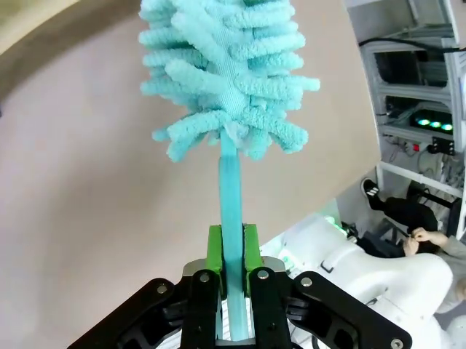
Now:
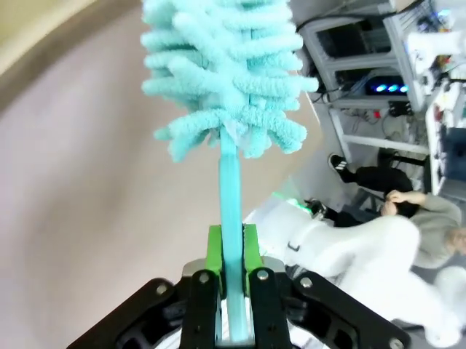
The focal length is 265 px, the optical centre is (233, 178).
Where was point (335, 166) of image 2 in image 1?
[366, 191]
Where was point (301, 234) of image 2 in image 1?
[337, 256]
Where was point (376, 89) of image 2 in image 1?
[420, 122]
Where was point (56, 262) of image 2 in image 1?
[77, 236]
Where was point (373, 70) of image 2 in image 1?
[422, 102]
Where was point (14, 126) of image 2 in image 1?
[61, 79]
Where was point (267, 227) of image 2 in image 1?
[300, 243]
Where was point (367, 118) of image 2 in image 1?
[406, 149]
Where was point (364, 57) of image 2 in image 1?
[416, 87]
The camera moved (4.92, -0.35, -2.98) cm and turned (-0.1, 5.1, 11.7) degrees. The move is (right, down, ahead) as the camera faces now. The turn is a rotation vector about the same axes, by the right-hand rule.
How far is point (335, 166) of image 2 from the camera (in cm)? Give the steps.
In image 1: (366, 191)
Lens distortion: too large to triangulate
Depth ~ 185.2 cm
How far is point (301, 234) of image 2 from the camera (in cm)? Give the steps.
In image 1: (337, 256)
Lens distortion: too large to triangulate
Depth ~ 55.8 cm
